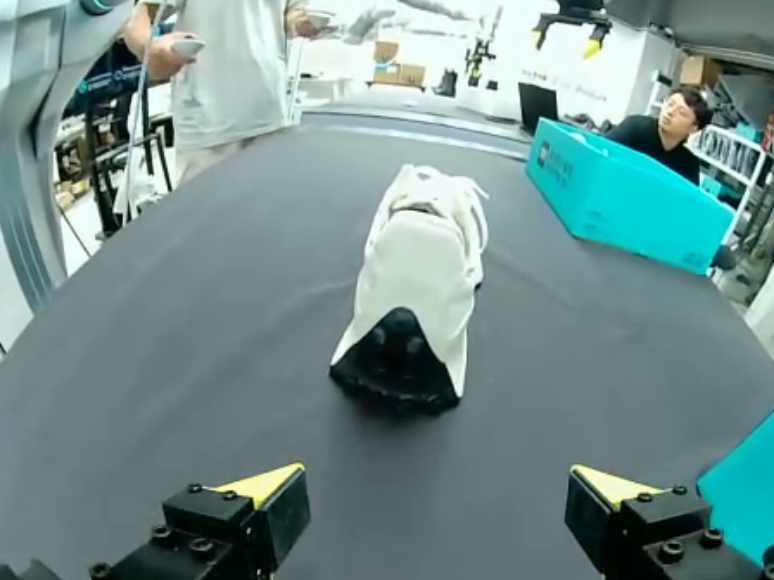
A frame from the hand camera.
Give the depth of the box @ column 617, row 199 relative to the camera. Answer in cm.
~46.4 cm.
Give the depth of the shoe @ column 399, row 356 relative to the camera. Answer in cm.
~20.0 cm.
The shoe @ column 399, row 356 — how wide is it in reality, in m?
~0.065 m.
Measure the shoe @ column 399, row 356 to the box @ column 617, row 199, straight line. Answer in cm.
~44.6 cm.
